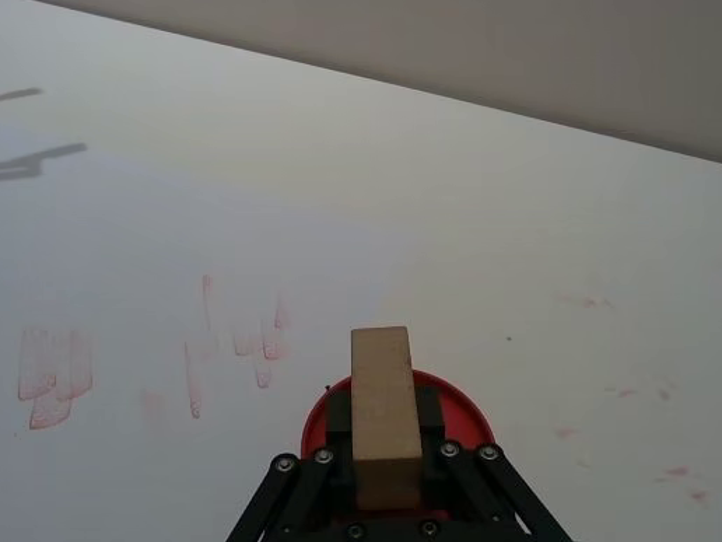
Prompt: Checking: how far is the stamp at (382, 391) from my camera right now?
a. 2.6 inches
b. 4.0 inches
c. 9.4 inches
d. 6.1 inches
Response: d

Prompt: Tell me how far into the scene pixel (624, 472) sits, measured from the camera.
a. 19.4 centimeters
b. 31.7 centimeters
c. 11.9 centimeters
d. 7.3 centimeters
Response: a

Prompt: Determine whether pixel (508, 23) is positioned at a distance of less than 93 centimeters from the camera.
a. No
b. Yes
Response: b

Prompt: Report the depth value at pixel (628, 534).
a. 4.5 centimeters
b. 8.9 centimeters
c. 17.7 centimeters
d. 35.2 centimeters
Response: c

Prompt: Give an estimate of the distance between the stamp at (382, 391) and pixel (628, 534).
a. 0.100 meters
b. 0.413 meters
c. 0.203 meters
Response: a

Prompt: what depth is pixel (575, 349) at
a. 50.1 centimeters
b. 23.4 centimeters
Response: b

